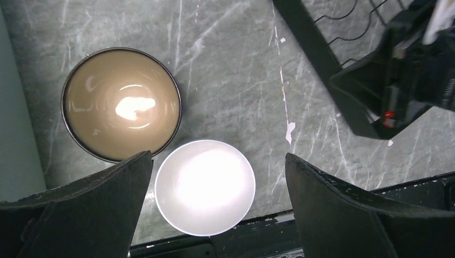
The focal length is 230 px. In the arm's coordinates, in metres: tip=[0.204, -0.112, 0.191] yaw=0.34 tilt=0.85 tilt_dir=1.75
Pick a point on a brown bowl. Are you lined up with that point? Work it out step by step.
Brown bowl: at (122, 101)
Spot straight below the gripper: (203, 139)
Error right in the picture ≈ -0.100 m
Error up in the picture ≈ 0.045 m
Picture right, in the arm's axes = (cos(yaw), sin(yaw)) = (cos(0.34), sin(0.34)) = (0.943, 0.333)
Picture up, in the arm's axes = (-sin(yaw), cos(yaw)) = (-0.333, 0.943)
Move = error right × picture right + error up × picture up = -0.100 × (0.943, 0.333) + 0.045 × (-0.333, 0.943) = (-0.109, 0.009) m
Goal = tip + move = (0.204, -0.112) + (-0.109, 0.009) = (0.095, -0.103) m
Distance to move = √((-0.109)² + 0.009²) = 0.109 m
Lined up (within 0.02 m)? 0.109 ≥ 0.02, so no
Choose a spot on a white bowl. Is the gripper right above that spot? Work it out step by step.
White bowl: at (204, 183)
Spot straight below the gripper: (203, 139)
Error right in the picture ≈ 0.006 m
Error up in the picture ≈ -0.067 m
Picture right, in the arm's axes = (cos(yaw), sin(yaw)) = (cos(0.34), sin(0.34)) = (0.943, 0.333)
Picture up, in the arm's axes = (-sin(yaw), cos(yaw)) = (-0.333, 0.943)
Move = error right × picture right + error up × picture up = 0.006 × (0.943, 0.333) + (-0.067) × (-0.333, 0.943) = (0.028, -0.061) m
Goal = tip + move = (0.204, -0.112) + (0.028, -0.061) = (0.232, -0.173) m
Distance to move = √(0.028² + (-0.061)²) = 0.067 m
Lined up (within 0.02 m)? 0.067 ≥ 0.02, so no
